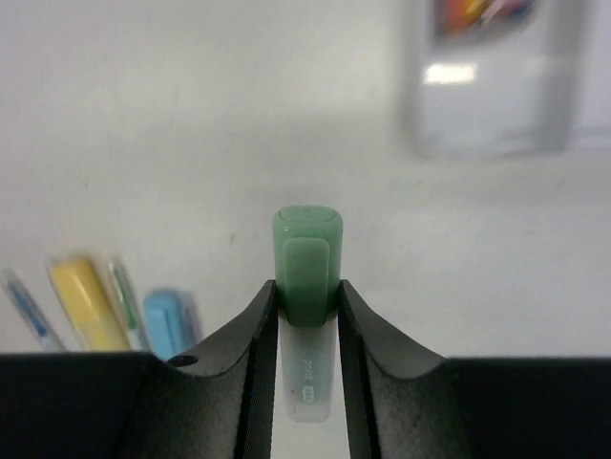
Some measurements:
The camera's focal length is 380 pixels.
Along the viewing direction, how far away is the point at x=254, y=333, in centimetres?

9.3 cm from the camera.

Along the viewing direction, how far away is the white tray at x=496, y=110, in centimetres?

22.0 cm from the camera.

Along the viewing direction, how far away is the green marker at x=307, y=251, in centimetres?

12.5 cm from the camera.

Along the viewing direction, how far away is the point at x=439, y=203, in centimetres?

23.9 cm from the camera.

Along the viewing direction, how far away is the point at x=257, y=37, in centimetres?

21.1 cm from the camera.

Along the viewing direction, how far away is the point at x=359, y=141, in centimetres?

22.8 cm from the camera.

